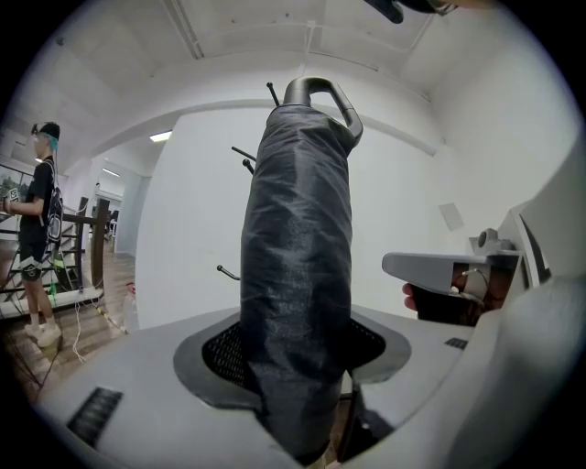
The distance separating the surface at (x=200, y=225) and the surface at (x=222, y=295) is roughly 45 centimeters.
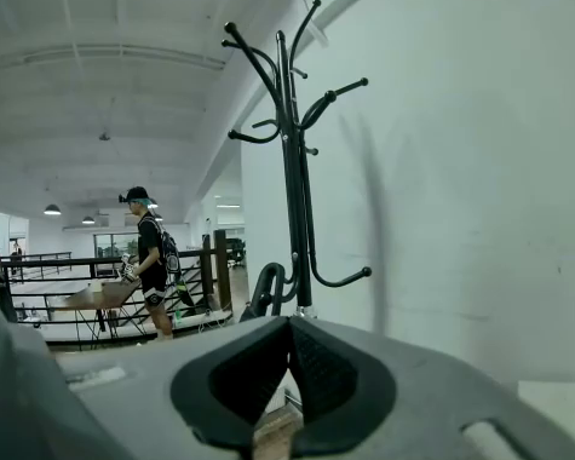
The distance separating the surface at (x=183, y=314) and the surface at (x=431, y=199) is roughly 307 centimeters.
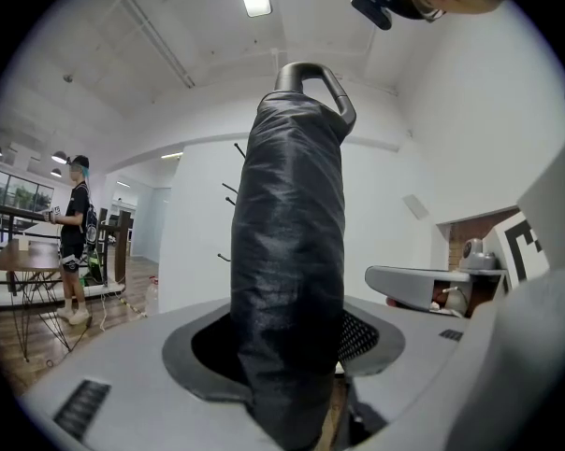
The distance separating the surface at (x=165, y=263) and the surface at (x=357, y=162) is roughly 218 centimeters.
